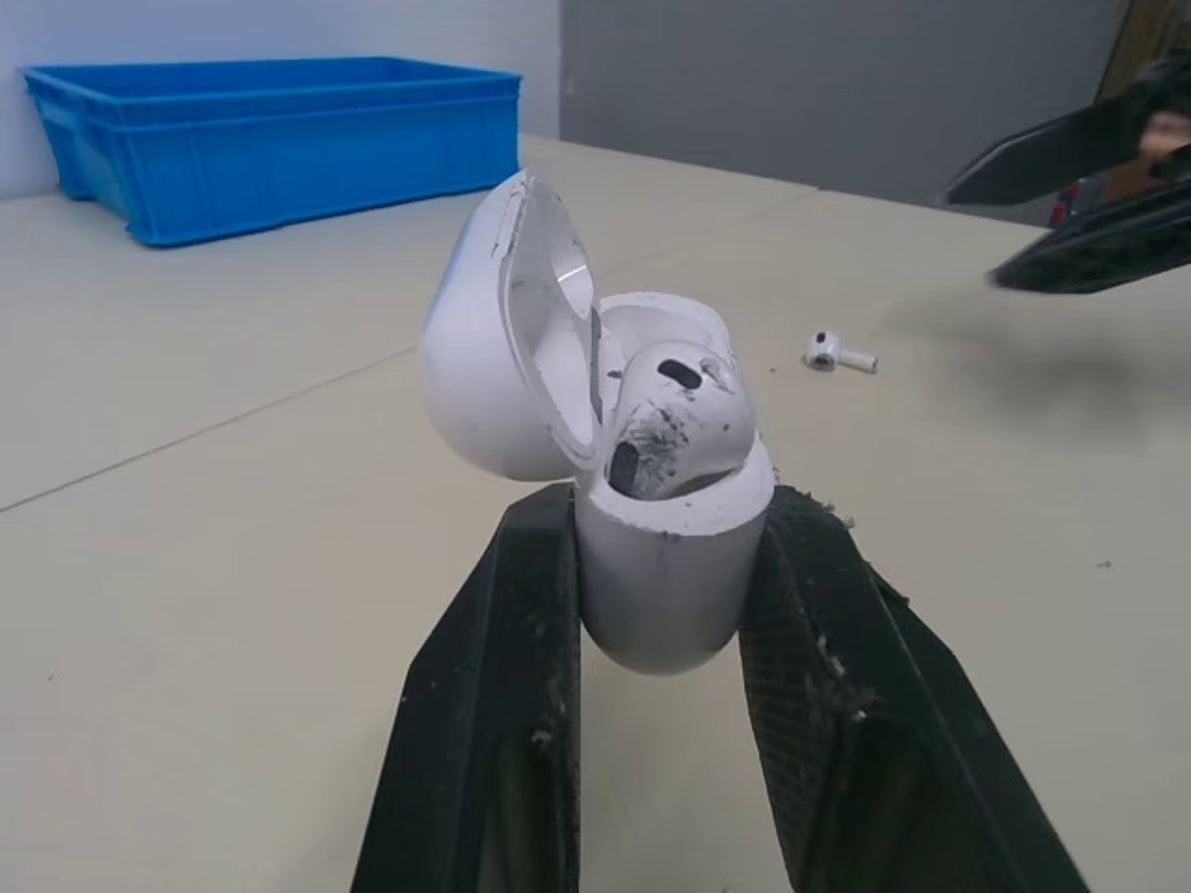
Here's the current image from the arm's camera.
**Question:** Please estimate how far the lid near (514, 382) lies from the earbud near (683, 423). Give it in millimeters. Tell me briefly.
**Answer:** Between the lid near (514, 382) and the earbud near (683, 423), the distance is 16 mm.

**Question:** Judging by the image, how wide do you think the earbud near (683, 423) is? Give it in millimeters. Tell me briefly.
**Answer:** The real-world width of the earbud near (683, 423) is close to 14 mm.

